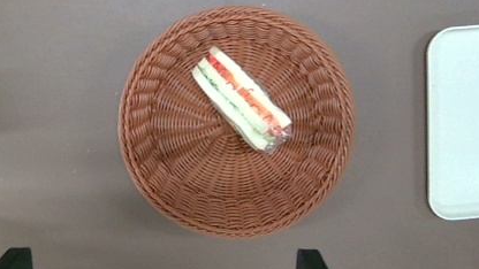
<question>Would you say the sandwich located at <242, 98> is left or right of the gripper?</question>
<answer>right</answer>
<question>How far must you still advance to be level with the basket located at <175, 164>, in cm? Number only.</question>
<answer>43.2</answer>
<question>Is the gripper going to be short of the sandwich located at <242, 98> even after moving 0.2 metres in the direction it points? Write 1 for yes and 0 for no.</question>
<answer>1</answer>
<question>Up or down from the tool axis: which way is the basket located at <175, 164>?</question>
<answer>down</answer>
